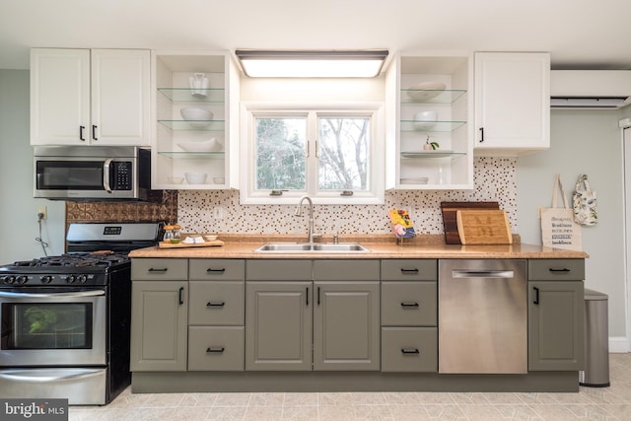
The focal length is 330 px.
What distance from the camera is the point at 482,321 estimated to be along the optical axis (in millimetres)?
2199

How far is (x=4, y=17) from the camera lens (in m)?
2.14

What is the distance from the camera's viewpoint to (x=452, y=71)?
2793 mm

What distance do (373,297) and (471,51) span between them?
2003 mm

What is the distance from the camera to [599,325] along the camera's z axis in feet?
7.59

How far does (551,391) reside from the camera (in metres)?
2.24

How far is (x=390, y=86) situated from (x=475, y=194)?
1.20 meters

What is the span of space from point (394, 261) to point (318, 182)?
42.0 inches

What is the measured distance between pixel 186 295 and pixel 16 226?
1.87 m

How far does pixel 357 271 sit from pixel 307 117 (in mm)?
1468

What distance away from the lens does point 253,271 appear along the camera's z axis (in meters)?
2.21

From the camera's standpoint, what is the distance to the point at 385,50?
2480 mm

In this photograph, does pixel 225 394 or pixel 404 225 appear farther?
pixel 404 225

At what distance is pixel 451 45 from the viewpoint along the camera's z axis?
8.16ft

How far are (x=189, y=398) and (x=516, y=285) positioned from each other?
2.27 m

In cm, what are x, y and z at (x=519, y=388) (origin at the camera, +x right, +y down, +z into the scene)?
(137, 120, 224)

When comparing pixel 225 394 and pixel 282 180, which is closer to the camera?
pixel 225 394

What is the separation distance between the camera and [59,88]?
249cm

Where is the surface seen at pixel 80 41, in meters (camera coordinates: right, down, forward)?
(-1.72, -1.23, 2.43)

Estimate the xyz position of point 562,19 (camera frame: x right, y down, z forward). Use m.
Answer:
(1.59, -1.23, 2.14)
